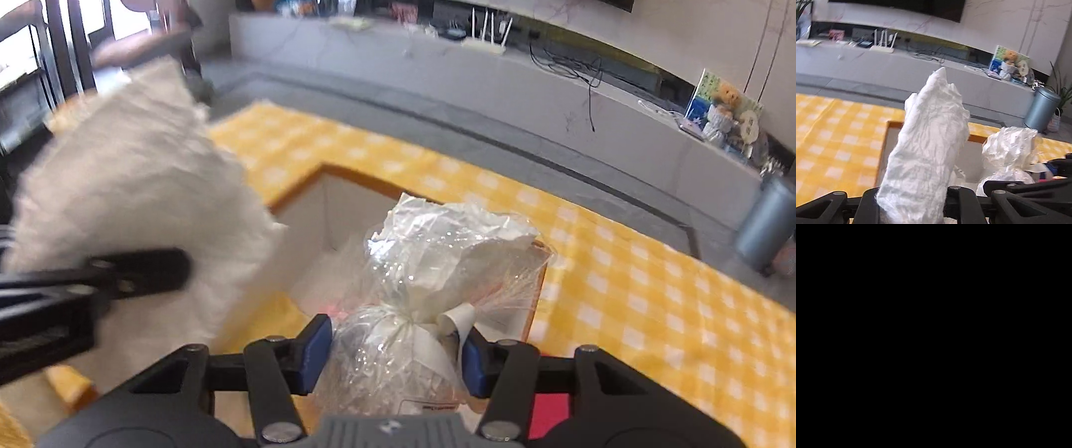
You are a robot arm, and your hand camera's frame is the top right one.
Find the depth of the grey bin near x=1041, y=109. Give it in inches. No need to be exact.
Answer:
66
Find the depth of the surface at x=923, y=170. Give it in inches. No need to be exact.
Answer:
4
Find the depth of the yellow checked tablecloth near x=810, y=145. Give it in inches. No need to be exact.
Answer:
15
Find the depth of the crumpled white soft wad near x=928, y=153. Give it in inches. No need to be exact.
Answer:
4
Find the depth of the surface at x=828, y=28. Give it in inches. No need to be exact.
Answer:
64
